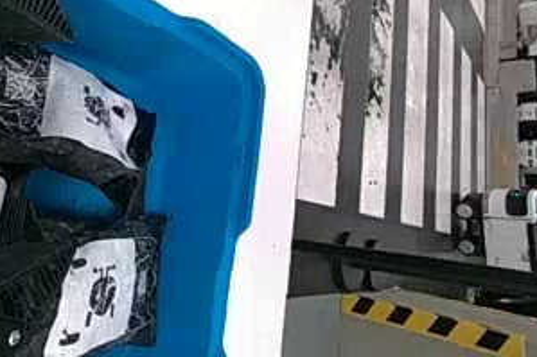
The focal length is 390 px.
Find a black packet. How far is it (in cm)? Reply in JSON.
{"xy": [20, 110], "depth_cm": 18.3}
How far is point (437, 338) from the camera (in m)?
1.81
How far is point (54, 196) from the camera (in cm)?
22.7
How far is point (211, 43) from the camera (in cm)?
25.2
